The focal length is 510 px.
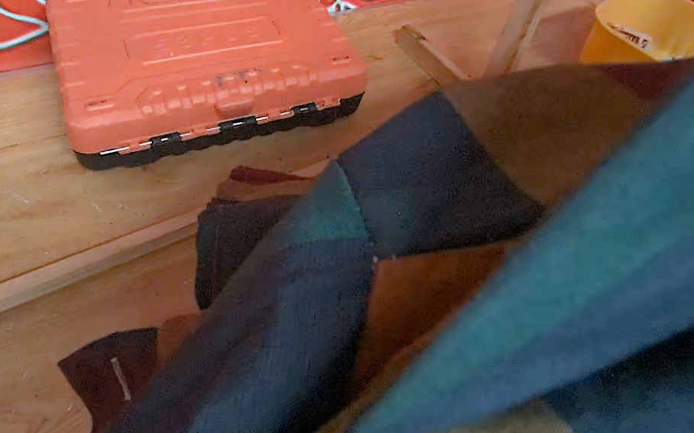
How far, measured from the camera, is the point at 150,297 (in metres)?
0.354

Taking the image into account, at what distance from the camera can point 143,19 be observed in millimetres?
452

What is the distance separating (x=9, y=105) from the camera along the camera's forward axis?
0.434 meters

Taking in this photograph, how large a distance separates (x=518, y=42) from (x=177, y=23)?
314 millimetres

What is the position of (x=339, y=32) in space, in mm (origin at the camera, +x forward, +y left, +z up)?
(493, 10, 170)

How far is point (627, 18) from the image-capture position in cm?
66.0

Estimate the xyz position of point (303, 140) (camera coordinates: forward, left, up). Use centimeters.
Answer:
(47.4, 4.3, 6.8)

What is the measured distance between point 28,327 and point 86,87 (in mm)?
179

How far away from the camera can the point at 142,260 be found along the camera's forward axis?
1.214 ft

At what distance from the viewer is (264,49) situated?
45.6 centimetres

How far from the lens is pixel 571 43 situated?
0.677 meters

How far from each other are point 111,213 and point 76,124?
6.9cm

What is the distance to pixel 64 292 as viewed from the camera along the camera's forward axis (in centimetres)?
34.2

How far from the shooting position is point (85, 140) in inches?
14.74

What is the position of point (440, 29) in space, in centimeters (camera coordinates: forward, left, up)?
(64.5, -11.4, 22.3)
